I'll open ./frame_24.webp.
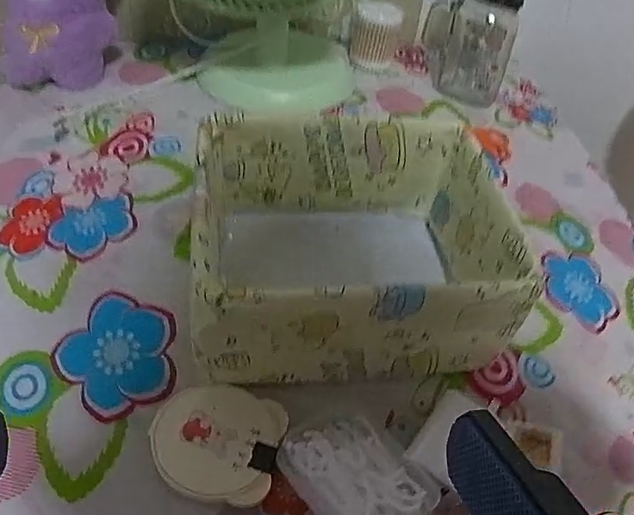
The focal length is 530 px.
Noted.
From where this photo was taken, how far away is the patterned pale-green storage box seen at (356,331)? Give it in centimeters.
27.9
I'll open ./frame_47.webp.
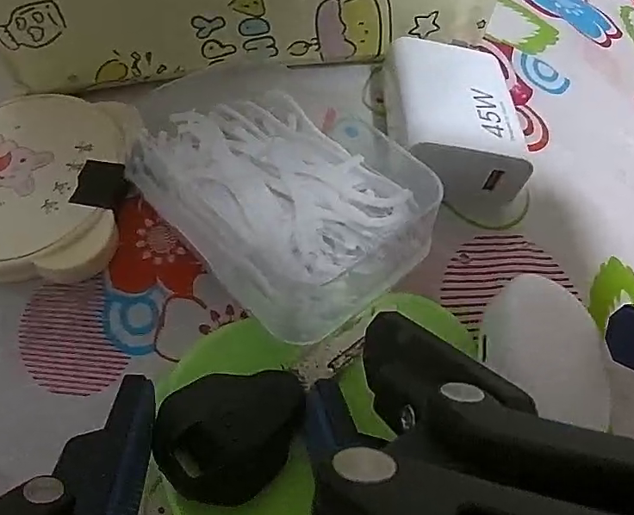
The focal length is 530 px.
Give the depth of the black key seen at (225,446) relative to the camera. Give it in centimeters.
11.1
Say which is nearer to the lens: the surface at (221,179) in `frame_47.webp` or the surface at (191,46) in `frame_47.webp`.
surface at (221,179) in `frame_47.webp`
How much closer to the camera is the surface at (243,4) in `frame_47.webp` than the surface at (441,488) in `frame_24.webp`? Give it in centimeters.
11.6
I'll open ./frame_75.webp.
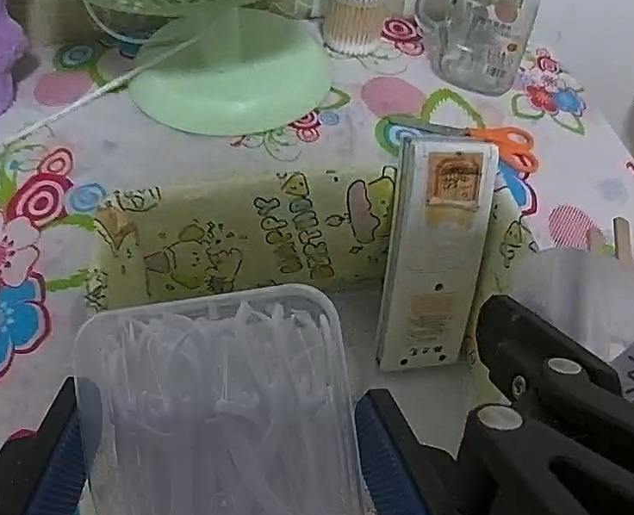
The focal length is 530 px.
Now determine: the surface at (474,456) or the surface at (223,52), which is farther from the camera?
surface at (223,52)
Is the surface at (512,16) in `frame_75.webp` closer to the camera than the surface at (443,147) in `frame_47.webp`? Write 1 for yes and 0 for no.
0
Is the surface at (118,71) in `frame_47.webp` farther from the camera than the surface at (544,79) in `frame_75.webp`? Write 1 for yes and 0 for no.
0
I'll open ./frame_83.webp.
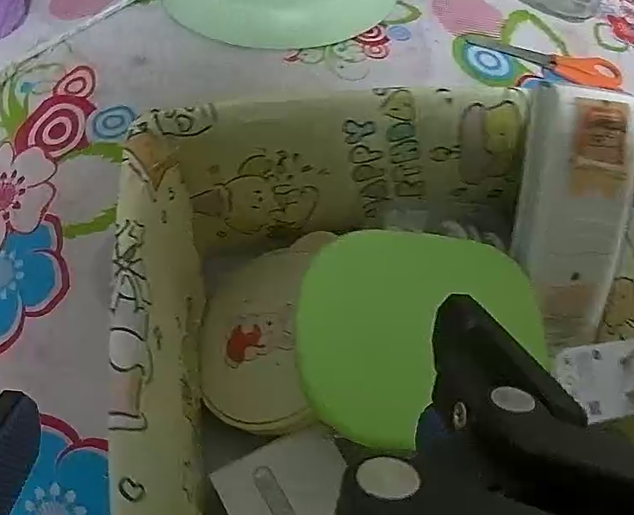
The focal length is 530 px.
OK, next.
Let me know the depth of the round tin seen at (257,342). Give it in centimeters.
19.8
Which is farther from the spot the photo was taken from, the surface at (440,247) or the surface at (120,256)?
surface at (440,247)
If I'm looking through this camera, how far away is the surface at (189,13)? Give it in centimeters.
32.1
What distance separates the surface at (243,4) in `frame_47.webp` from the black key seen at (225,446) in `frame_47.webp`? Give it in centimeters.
13.6
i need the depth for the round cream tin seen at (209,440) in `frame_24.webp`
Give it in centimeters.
28.8
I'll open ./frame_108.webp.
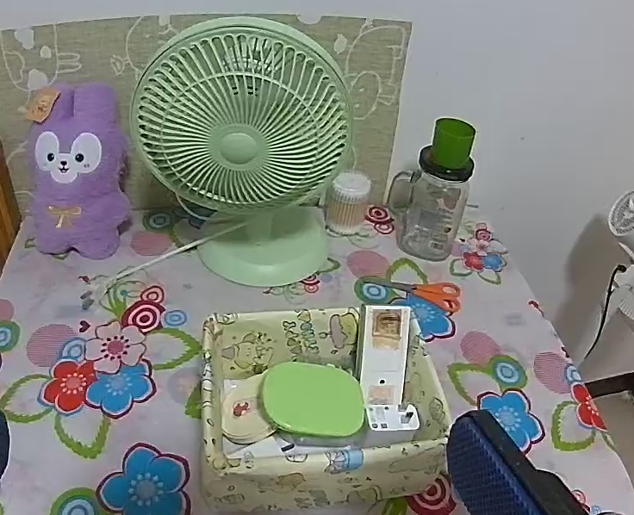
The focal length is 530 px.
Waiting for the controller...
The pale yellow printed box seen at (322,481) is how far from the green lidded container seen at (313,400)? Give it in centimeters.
7.9
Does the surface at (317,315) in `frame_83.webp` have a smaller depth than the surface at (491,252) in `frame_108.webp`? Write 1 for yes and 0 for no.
1
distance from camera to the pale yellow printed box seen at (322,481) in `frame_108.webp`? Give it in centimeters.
38.5
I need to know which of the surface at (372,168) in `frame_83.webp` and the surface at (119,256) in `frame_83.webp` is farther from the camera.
surface at (372,168) in `frame_83.webp`
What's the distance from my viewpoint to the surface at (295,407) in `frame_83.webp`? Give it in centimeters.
18.0
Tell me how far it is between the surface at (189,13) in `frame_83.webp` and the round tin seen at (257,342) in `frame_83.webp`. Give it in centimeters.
23.9
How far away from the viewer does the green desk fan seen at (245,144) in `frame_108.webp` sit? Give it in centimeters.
47.4
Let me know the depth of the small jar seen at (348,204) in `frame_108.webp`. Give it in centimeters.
71.5
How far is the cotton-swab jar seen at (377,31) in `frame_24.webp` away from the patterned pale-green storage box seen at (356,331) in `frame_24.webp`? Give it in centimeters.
41.3
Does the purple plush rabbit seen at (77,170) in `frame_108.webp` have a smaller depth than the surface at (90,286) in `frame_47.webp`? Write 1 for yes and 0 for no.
0
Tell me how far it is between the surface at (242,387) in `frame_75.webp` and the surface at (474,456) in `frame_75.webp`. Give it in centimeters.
5.5
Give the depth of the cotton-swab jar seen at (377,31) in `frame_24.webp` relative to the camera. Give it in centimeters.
56.4
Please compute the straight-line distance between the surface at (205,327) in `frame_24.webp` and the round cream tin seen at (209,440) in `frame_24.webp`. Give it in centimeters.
7.6
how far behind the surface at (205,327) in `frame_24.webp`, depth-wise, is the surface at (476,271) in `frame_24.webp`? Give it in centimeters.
9.3
